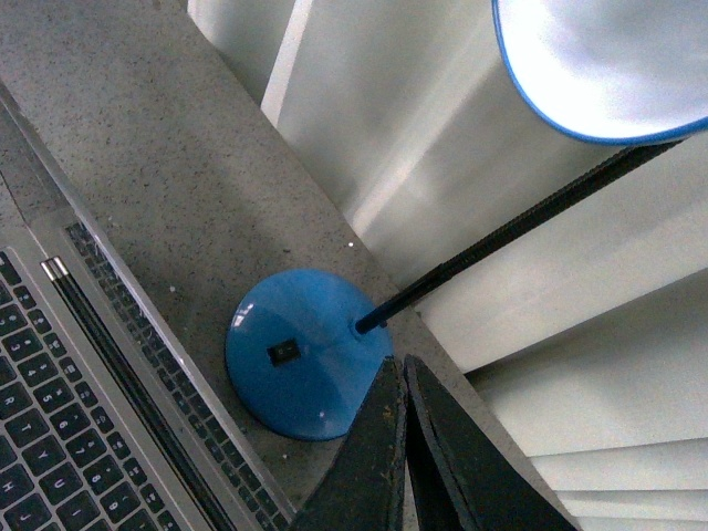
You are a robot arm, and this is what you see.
1. Please compute the straight-line distance between point <475, 298> and point <120, 321>. I need it in centimeters.
28
2. what is distance of point <377, 201> to the camera
I need it in centimeters.
41
3. Depth of point <80, 159> from the viewer? I need it in centimeters.
36
4. Give me the depth of point <120, 321>. I need it in centimeters.
31
5. How much farther from the viewer is point <475, 298> than point <137, 343>? I need it in centimeters.
8
6. camera to point <398, 240> distance pls
I need it in centimeters.
42
